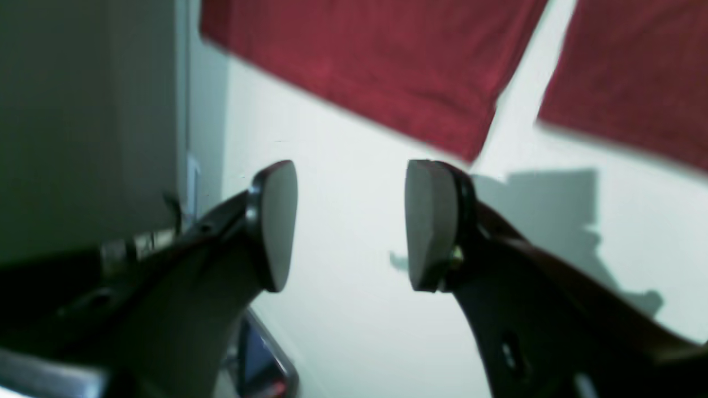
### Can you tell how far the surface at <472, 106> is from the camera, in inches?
8.3 in, roughly.

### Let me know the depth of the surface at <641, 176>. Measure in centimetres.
Its depth is about 15.1 cm.

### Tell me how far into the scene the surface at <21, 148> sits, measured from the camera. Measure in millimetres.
The depth is 530 mm.

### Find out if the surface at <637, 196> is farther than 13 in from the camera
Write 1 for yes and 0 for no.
0

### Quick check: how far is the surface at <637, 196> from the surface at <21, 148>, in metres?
Approximately 0.815 m.

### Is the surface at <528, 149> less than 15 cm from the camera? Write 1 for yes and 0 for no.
0

